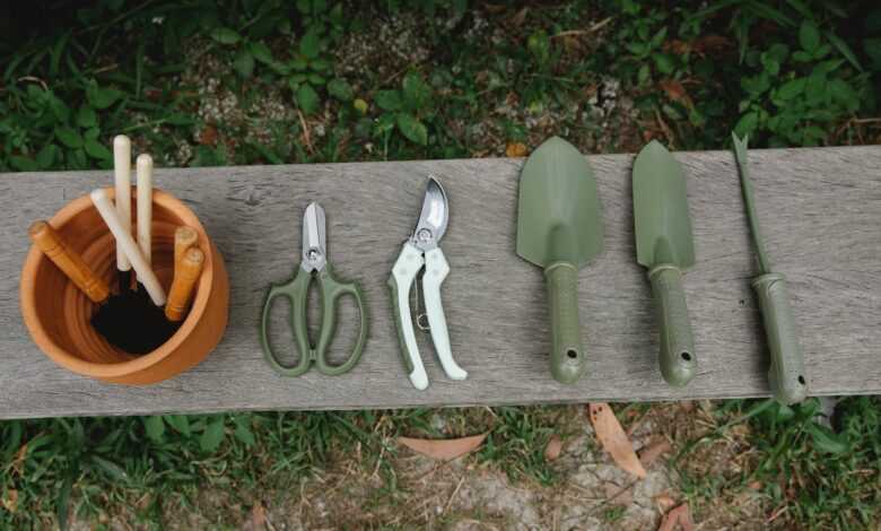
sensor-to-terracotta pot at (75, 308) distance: 88.3cm.
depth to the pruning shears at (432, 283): 98.1cm.
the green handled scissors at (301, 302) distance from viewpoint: 97.2cm.
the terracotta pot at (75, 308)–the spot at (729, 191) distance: 63.6cm.
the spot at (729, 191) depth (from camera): 102.4cm.
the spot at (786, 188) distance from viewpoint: 103.0cm.
